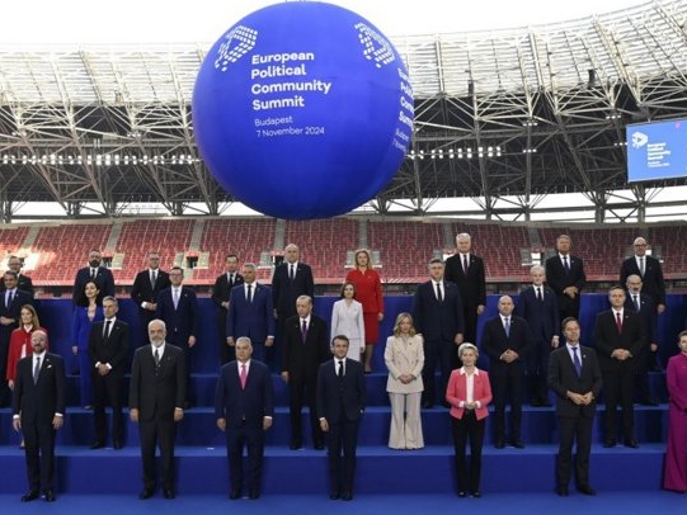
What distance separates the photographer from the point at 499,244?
36.0 meters

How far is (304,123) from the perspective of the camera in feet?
15.7

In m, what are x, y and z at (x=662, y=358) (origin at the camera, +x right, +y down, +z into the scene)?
(3.72, 1.19, 9.25)

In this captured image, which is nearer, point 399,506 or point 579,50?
point 399,506

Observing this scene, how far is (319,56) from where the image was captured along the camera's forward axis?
16.0 feet

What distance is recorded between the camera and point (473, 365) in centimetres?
711

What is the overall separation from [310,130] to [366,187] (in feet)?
2.05

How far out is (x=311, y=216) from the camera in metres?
5.14

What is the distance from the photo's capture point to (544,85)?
29063 mm

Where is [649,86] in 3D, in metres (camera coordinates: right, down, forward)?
(10.95, -6.11, 28.69)

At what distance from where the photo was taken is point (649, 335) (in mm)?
8424

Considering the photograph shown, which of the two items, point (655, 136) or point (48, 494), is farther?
point (655, 136)

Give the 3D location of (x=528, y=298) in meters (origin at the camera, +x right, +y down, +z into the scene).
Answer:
(1.95, 0.44, 8.31)

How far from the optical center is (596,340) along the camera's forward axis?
7.83 metres

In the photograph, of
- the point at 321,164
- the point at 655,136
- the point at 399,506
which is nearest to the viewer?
the point at 321,164

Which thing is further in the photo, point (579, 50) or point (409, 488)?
point (579, 50)

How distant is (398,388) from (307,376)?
0.90 metres

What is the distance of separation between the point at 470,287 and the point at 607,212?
31124mm

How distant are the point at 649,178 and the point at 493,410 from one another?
863 inches

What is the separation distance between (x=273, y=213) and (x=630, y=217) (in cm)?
3533

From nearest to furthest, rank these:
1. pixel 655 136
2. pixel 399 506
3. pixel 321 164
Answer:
1. pixel 321 164
2. pixel 399 506
3. pixel 655 136

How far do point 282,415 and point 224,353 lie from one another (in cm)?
102

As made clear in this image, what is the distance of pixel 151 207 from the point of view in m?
39.5
